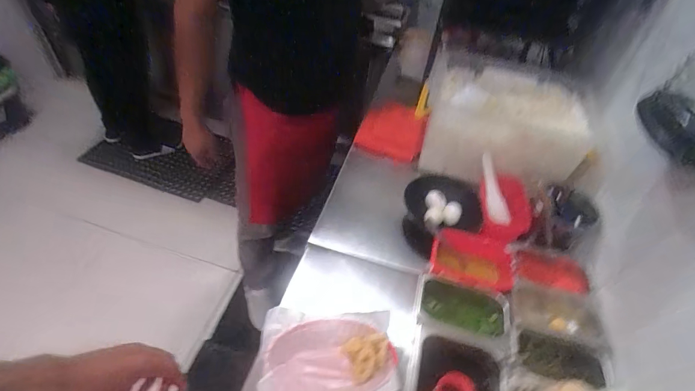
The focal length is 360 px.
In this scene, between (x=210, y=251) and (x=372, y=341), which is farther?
(x=210, y=251)

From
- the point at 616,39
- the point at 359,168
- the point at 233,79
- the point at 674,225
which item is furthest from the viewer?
the point at 359,168

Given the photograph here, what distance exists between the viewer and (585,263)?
0.75 metres

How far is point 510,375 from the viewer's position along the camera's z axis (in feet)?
2.00

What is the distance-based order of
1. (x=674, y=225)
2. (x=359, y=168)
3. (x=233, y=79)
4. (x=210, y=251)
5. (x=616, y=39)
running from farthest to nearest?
1. (x=210, y=251)
2. (x=359, y=168)
3. (x=616, y=39)
4. (x=233, y=79)
5. (x=674, y=225)

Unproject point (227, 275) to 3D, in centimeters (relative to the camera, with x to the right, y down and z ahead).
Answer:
(-55.3, 37.0, 167.7)

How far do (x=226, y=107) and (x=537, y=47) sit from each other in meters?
1.01

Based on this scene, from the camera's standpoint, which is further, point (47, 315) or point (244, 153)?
point (47, 315)

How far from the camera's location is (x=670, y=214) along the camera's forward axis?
601 millimetres

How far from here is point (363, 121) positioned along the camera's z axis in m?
1.12

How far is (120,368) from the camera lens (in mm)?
447

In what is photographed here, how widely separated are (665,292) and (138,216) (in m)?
2.02

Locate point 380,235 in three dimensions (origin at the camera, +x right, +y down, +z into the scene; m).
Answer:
(0.077, 0.092, 0.837)

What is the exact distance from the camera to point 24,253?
1813mm

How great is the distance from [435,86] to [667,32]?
51.8 centimetres

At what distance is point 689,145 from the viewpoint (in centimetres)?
54.5

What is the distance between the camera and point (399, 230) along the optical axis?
0.82 m

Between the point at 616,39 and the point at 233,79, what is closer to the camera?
the point at 233,79

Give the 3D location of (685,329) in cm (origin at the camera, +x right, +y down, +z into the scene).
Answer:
(49.3, 19.6, 53.0)

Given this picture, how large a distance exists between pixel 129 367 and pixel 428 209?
0.67 m

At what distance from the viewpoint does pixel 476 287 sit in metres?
0.72

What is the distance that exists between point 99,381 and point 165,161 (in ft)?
5.98

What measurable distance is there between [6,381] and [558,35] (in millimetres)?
1480
